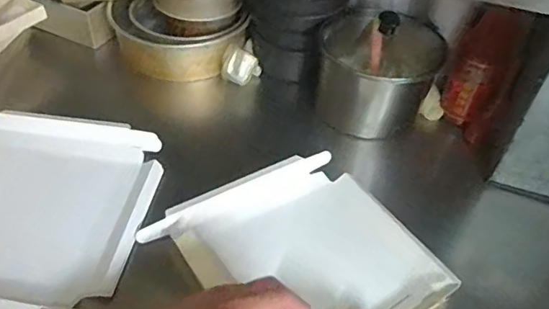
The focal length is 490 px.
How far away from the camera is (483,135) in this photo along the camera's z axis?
81.4cm

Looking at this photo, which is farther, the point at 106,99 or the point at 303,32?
the point at 106,99

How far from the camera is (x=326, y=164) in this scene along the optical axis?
0.732 metres

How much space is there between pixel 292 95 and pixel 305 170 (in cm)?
23.1

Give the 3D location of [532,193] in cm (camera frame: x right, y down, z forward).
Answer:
(37.0, 5.7, 73.7)

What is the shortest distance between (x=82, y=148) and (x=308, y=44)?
1.329 feet

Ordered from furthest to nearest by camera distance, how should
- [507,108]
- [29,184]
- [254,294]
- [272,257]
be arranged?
[507,108] → [29,184] → [272,257] → [254,294]

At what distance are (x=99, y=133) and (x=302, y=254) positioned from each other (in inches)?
13.99

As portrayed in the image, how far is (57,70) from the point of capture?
3.029 feet

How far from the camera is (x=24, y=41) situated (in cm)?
91.1

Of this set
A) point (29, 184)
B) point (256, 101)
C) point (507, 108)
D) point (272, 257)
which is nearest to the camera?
point (272, 257)

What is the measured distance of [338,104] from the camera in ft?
2.685

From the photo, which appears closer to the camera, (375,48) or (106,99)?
(375,48)

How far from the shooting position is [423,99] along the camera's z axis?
79.3 cm

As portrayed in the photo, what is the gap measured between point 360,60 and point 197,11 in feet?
0.994

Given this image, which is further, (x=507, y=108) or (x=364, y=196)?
(x=507, y=108)

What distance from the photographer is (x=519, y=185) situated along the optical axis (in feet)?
2.379

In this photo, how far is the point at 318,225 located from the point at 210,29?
42.1 cm

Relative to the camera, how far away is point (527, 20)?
0.723 meters

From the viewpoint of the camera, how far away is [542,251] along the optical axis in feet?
2.550

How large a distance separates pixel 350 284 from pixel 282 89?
41.4cm

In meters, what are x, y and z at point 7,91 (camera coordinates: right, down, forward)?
(-0.498, -0.118, 0.893)

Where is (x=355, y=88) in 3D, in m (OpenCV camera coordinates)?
(0.126, -0.102, 0.789)
